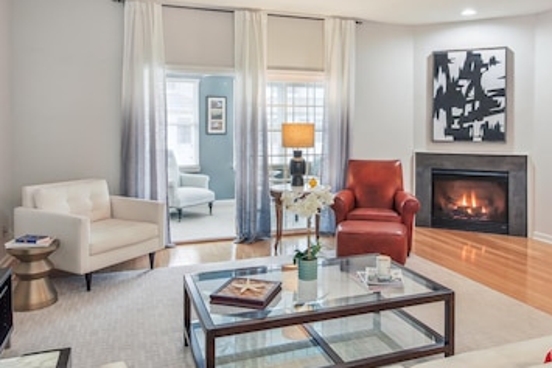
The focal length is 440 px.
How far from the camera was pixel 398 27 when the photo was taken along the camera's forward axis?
5.58 metres

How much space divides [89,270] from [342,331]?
6.52 ft

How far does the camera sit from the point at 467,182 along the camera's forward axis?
561cm

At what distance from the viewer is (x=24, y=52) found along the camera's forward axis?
14.4ft

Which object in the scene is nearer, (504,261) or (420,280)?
(420,280)

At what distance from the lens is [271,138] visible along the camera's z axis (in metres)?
5.44

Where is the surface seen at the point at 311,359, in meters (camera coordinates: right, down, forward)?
(0.19, 0.89, 2.42)

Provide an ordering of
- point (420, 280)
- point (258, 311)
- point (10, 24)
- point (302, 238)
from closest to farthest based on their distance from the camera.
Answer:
1. point (258, 311)
2. point (420, 280)
3. point (10, 24)
4. point (302, 238)

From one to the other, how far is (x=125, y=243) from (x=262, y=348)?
178 cm

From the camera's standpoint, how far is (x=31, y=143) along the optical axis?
4.52 meters

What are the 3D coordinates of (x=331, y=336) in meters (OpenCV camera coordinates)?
(0.33, 0.86, 2.68)

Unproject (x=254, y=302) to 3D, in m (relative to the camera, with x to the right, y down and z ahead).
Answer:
(-0.11, 0.59, 2.36)

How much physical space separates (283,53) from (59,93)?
247 centimetres

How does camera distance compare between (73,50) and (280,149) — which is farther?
(280,149)

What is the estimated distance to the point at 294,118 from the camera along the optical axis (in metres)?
5.50

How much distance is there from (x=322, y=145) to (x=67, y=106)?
2.88 metres

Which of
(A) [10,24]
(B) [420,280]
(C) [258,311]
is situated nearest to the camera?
(C) [258,311]

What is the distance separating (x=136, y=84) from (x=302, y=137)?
185 centimetres

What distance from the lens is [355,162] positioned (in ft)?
15.8

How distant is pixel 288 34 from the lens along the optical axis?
517cm

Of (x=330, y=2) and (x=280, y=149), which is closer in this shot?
(x=330, y=2)

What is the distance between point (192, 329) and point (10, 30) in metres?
3.53

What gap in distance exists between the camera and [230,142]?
732 cm
